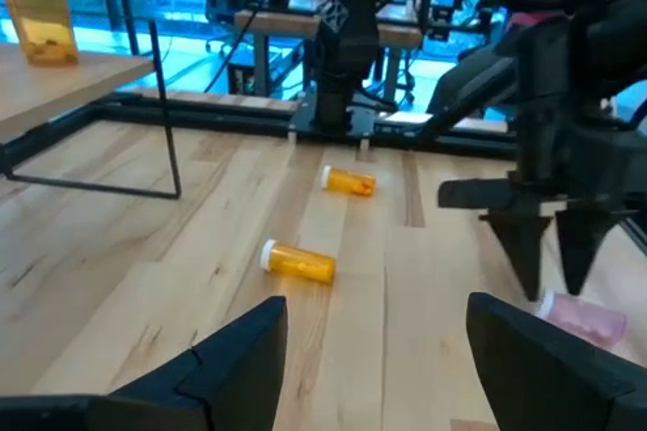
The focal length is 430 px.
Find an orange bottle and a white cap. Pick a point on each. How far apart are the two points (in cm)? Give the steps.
Orange bottle: at (288, 261), depth ≈ 36.7 cm
White cap: at (271, 241), depth ≈ 37.1 cm
Offset across the image ≈ 2.3 cm
Depth offset = 37.1 - 36.7 = 0.4 cm
Straight-line distance = √(offset across the image² + depth offset²) = √(2.3² + 0.4²) = 2.3 cm
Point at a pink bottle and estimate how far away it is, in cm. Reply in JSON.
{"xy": [593, 322], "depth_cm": 33.5}
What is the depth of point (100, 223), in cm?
41.9
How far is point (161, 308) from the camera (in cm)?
32.9
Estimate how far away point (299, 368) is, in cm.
29.2
